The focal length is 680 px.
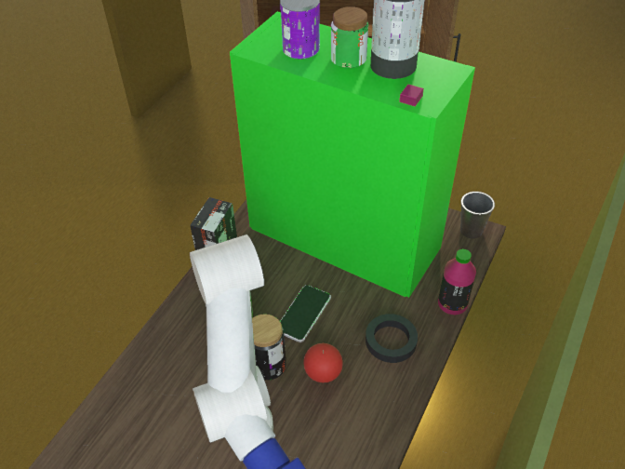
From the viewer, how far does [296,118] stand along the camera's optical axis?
1.387 meters

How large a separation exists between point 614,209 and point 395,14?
526 millimetres

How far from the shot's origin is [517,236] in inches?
112.45

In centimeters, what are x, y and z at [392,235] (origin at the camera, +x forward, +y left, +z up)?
(147.1, -17.0, -0.3)

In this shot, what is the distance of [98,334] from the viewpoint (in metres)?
2.542

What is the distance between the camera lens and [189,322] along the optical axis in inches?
60.77

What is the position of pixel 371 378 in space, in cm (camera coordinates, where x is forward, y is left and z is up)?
(144.4, -12.4, -30.2)

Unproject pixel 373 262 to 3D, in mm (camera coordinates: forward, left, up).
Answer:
(1566, -138, -65)

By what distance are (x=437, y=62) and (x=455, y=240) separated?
1.719 ft

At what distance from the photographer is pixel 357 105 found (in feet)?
4.196

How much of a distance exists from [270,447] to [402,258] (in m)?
0.692

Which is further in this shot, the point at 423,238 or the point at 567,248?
the point at 567,248

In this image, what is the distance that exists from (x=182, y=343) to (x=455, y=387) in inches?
47.63

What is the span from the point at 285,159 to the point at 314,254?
284 mm

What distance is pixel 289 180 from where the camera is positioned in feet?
5.014

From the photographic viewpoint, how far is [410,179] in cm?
133.2

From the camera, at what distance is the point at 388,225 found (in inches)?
57.30

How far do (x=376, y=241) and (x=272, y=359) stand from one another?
35.1 centimetres

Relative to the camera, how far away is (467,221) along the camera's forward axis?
166.7 centimetres
